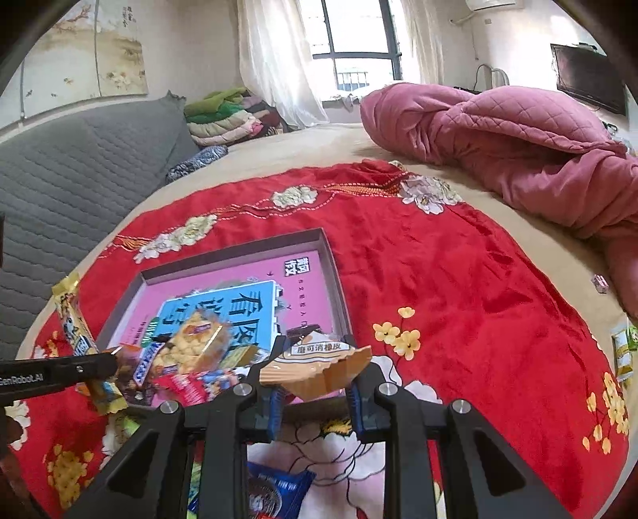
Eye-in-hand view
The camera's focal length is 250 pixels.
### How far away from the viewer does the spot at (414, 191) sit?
0.417 metres

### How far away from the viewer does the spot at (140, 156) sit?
0.872 metres

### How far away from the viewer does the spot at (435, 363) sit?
0.170 metres

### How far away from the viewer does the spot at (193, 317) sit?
0.217 metres

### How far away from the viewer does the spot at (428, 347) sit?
0.185 metres

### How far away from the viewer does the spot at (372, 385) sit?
0.082 metres

